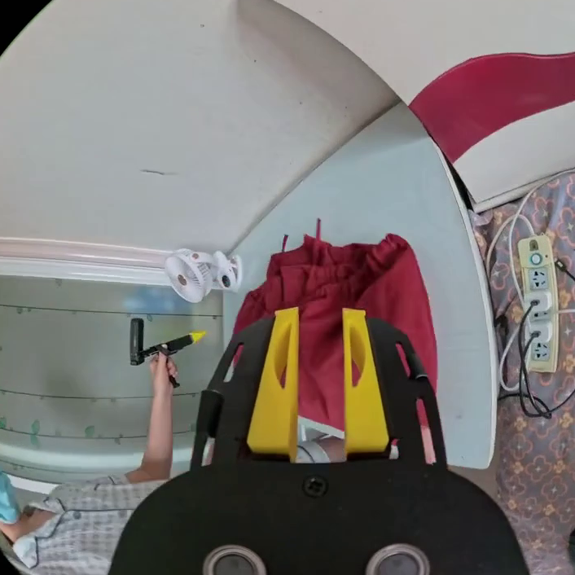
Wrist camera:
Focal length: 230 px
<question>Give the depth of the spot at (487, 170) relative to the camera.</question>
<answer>Approx. 323 millimetres.</answer>
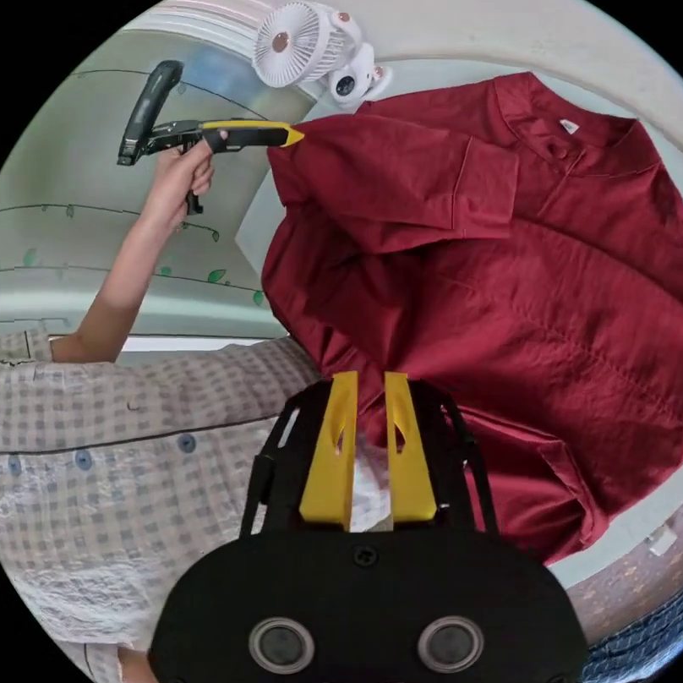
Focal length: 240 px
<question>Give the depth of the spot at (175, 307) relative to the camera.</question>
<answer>Approx. 756 millimetres.</answer>
